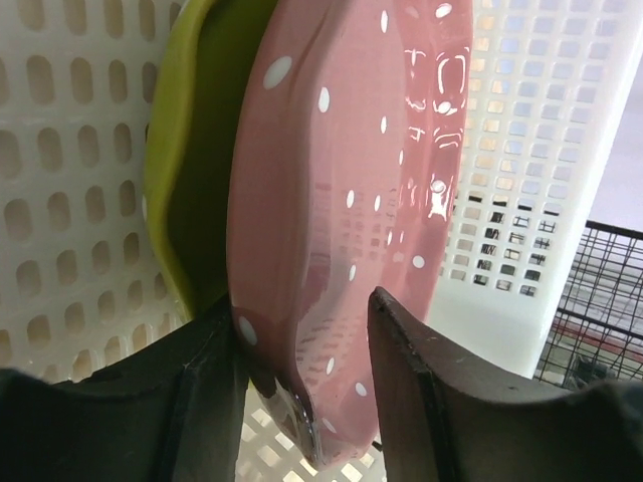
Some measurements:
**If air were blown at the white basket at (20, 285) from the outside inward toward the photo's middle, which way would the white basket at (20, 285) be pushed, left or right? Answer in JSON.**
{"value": "right"}

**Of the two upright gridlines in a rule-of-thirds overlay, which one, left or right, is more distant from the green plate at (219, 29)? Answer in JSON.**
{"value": "right"}

